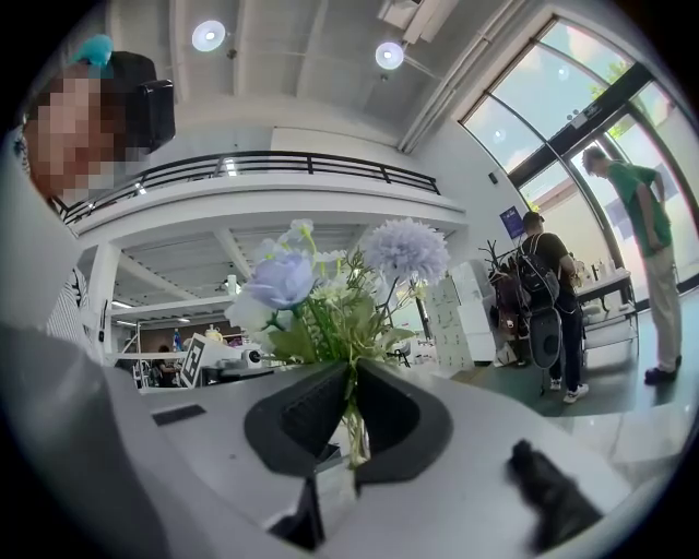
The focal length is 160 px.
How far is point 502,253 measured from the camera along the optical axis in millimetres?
2161

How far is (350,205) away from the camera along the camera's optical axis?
187.9cm

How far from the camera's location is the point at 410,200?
226.6 centimetres

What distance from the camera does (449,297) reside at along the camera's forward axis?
2850 millimetres

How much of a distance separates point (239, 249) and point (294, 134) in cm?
256.4

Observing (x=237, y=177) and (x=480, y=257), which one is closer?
(x=237, y=177)

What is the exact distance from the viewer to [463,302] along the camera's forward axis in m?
2.54

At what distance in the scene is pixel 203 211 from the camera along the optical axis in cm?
131.9

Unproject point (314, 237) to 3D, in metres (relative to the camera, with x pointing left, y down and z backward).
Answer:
(0.630, -0.678, -2.670)

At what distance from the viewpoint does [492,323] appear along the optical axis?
2052mm

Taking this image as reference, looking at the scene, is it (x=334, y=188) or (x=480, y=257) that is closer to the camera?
(x=334, y=188)

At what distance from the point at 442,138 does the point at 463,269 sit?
2.99 m

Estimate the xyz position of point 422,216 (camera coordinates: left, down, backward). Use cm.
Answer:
(-104.2, -91.0, -225.6)

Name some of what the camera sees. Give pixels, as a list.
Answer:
- lilac bloom (404, 250)

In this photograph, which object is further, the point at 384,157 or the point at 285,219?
the point at 384,157

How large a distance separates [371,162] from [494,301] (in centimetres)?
323.8

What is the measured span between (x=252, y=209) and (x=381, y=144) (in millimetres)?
3680

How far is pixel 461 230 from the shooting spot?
9.451ft
